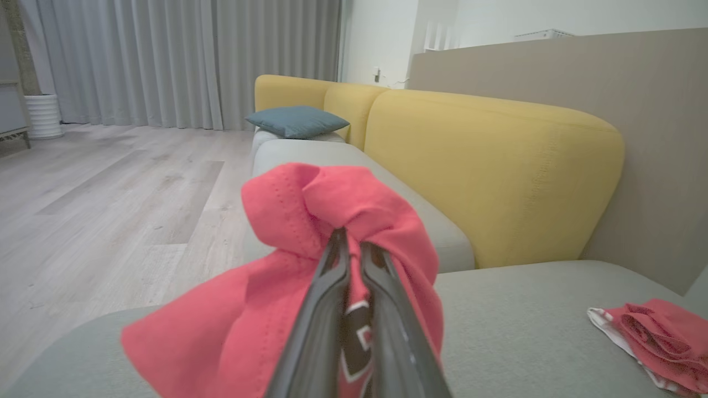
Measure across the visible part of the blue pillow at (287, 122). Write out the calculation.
Actual span ≈ 61.3 cm
Opposite edges: (250, 122), (348, 122)
Span in the image = 348 − 250 = 98 px
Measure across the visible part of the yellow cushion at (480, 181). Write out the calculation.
Actual span ≈ 76.3 cm
Opposite edges: (388, 170), (610, 198)
Span in the image = √((610 − 388)² + (198 − 170)²) = 224 px
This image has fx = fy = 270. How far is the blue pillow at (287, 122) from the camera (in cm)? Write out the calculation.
Distance from the camera = focal length × actual span / span in the image = 270 × 61.3 / 98 = 168.9 cm
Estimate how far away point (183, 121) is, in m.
3.161
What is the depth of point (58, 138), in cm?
227.5
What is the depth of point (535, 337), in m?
0.356
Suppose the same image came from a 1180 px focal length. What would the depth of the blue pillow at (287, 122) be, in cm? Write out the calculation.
Distance from the camera = focal length × actual span / span in the image = 1180 × 61.3 / 98 = 738.1 cm
